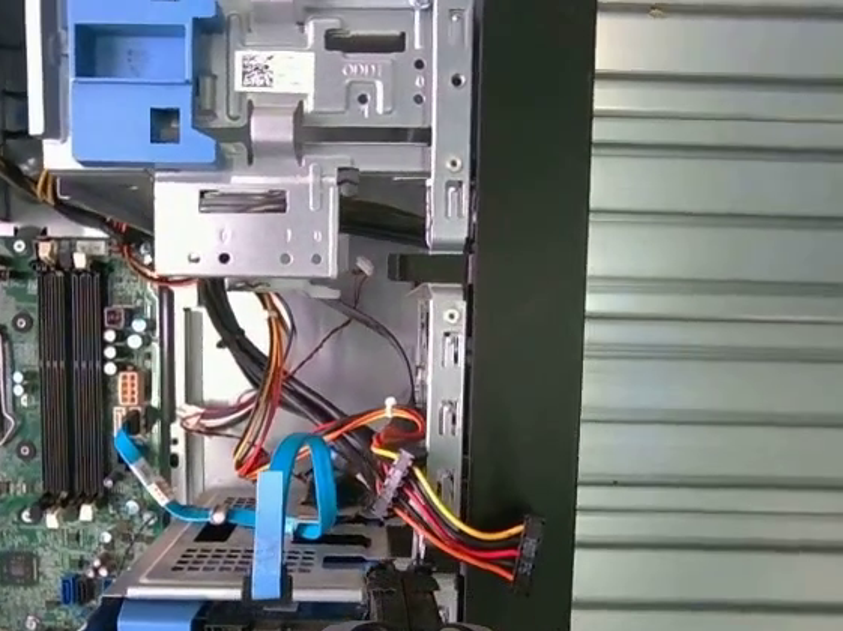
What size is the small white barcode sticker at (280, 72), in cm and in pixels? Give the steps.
True size ≈ 2.5 cm
Opposite edges: (235, 72), (313, 72)
Apparent size = 313 − 235 = 78 px
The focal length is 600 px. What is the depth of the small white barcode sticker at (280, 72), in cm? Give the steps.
Depth = focal length × true size ÷ apparent size = 600 × 2.5 ÷ 78 = 19.2 cm
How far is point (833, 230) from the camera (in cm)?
35.3
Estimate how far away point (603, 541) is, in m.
0.372
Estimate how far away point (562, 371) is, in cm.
18.7
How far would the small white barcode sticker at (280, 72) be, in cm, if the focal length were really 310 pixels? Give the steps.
Depth = focal length × true size ÷ apparent size = 310 × 2.5 ÷ 78 = 9.9 cm
